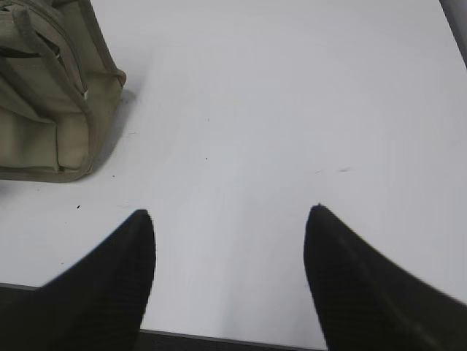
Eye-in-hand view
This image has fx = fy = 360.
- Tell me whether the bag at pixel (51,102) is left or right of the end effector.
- left
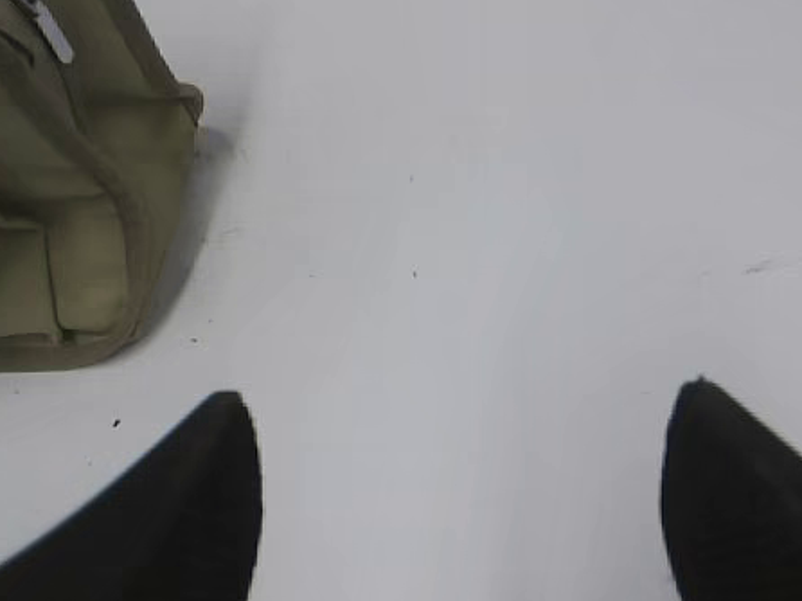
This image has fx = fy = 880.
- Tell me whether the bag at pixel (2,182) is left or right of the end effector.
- left
